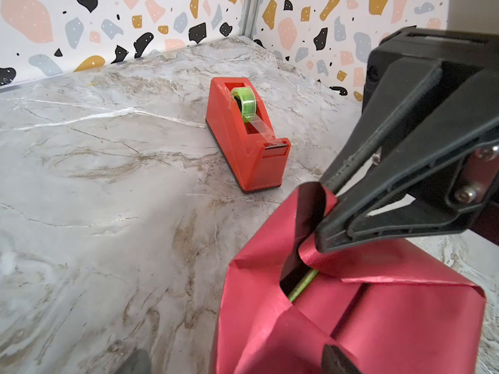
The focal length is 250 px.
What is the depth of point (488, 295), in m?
0.317
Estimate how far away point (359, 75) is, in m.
0.581
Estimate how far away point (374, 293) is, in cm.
12.2
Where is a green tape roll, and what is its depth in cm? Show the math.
Pixel: (243, 93)
Edge pixels: (239, 87), (254, 117)
Size in pixels = sqrt((254 - 239)**2 + (117 - 87)**2) = 34 px
Physical size ~ 4.1 cm
Depth = focal length * physical size / size in pixels = 250 * 4.1 / 34 = 30.1 cm
